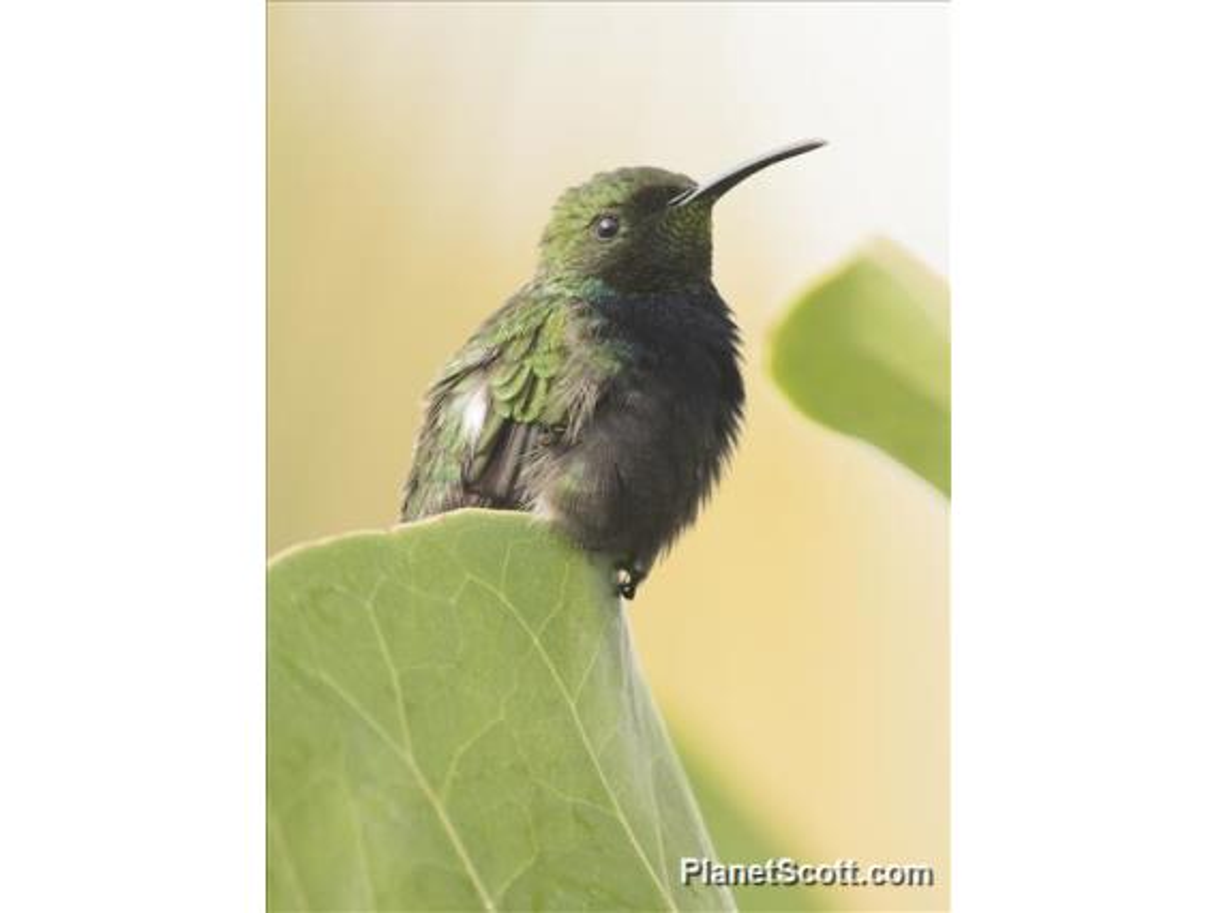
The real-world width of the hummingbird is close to 39 mm.
